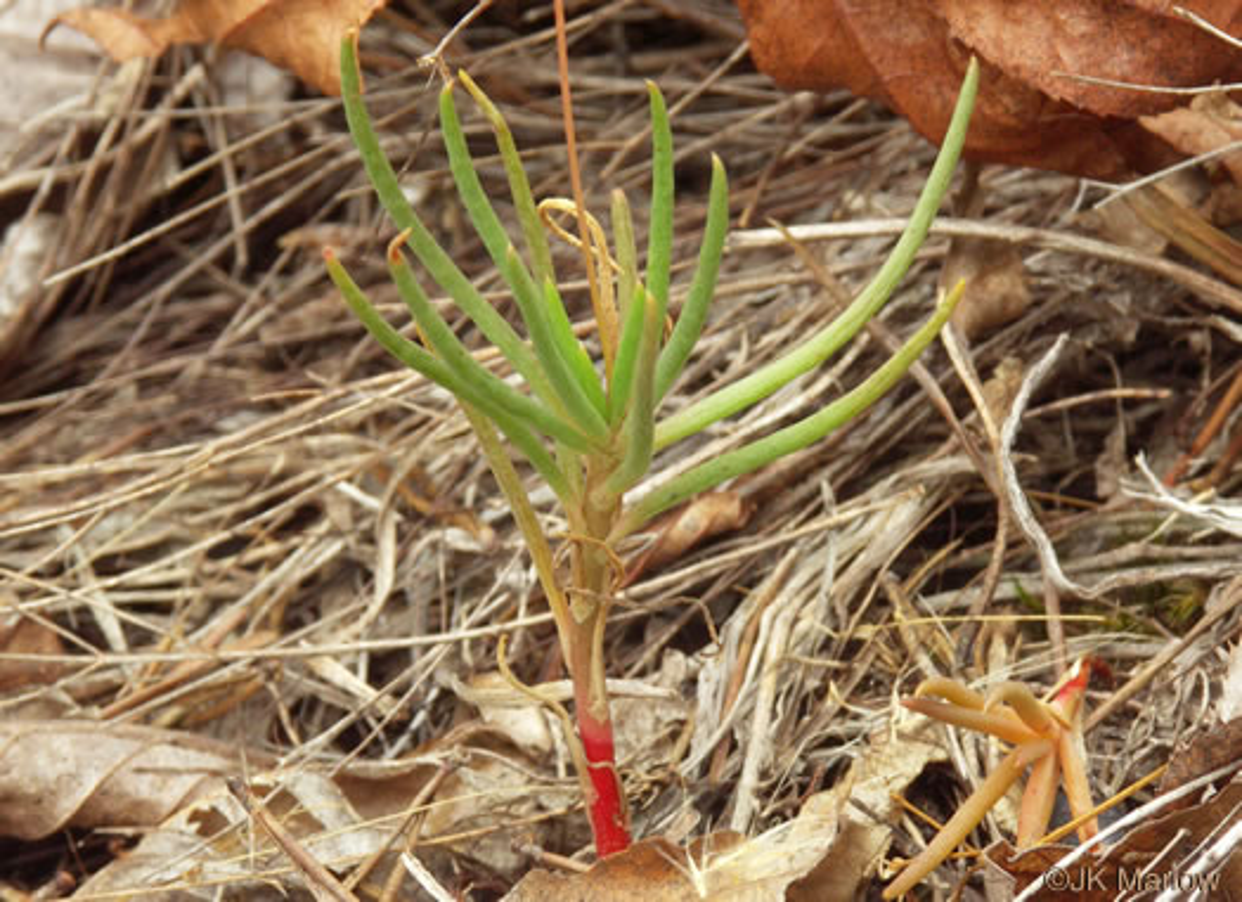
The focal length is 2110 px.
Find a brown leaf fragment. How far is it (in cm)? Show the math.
Location: (701, 865)
Opposite edges: (505, 900), (836, 839)
Size in pixels = sqrt((836 - 505)^2 + (900 - 839)^2) = 337 px
True size: about 2.2 cm
Distance from the camera = focal length * true size / size in pixels = 2110 * 2.2 / 337 = 13.8 cm
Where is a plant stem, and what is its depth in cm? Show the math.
Location: (592, 666)
Opposite edges: (587, 467), (606, 855)
Size in pixels = sqrt((606 - 587)^2 + (855 - 467)^2) = 388 px
True size: about 2.6 cm
Distance from the camera = focal length * true size / size in pixels = 2110 * 2.6 / 388 = 14.1 cm
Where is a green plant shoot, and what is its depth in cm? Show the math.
Location: (609, 391)
Opposite edges: (467, 79), (623, 846)
Size in pixels = sqrt((623 - 467)^2 + (846 - 79)^2) = 783 px
True size: about 5.0 cm
Distance from the camera = focal length * true size / size in pixels = 2110 * 5.0 / 783 = 13.5 cm
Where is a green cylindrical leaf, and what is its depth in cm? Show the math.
Location: (855, 311)
Opposite edges: (670, 443), (978, 65)
Size in pixels = sqrt((978 - 670)^2 + (443 - 65)^2) = 488 px
True size: about 3.1 cm
Distance from the camera = focal length * true size / size in pixels = 2110 * 3.1 / 488 = 13.4 cm
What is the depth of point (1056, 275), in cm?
18.6
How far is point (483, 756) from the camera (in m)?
0.165
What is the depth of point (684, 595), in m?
0.178
